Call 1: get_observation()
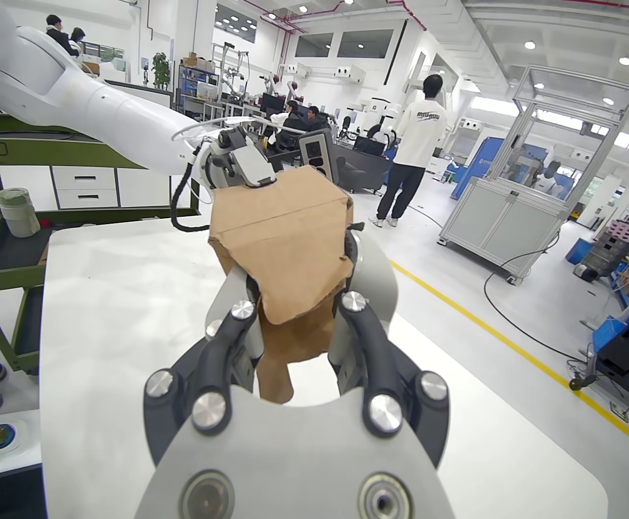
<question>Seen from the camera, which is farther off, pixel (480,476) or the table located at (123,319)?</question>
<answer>table located at (123,319)</answer>
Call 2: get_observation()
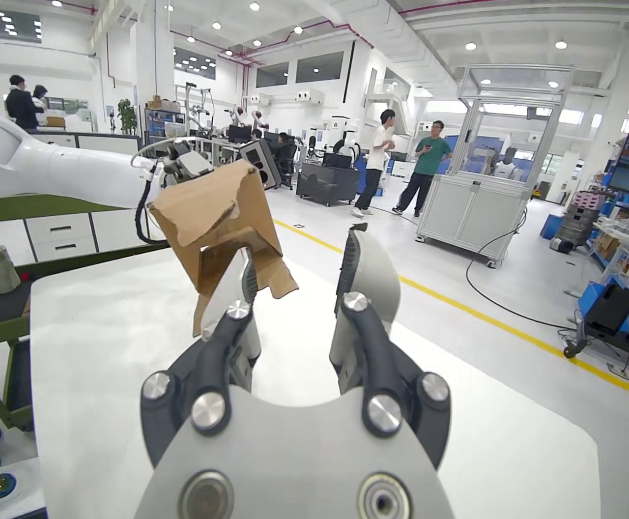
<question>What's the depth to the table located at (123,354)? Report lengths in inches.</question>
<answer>15.6</answer>
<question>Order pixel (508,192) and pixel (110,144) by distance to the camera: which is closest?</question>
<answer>pixel (110,144)</answer>
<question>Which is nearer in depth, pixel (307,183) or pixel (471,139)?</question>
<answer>pixel (471,139)</answer>
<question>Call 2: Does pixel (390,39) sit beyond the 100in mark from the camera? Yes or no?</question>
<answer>Yes</answer>
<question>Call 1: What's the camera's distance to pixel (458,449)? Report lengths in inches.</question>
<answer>12.7</answer>
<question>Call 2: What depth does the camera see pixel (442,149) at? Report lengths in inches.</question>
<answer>141.2</answer>
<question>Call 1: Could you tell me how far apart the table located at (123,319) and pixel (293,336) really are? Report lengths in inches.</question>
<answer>15.4</answer>
